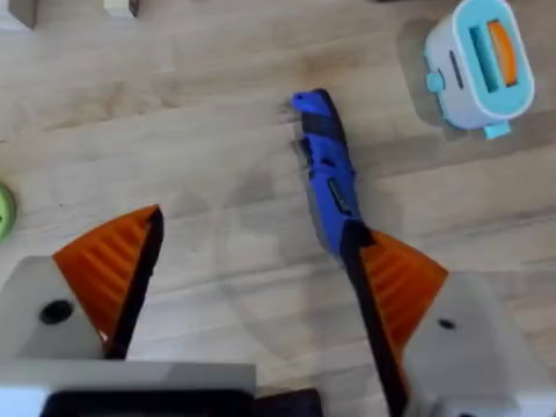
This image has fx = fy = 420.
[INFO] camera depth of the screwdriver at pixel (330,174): 494 millimetres
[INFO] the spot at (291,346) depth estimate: 536 millimetres
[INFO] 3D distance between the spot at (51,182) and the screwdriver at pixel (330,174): 344 millimetres
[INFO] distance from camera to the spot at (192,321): 526 millimetres
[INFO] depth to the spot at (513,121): 551 millimetres
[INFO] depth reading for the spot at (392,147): 541 millimetres
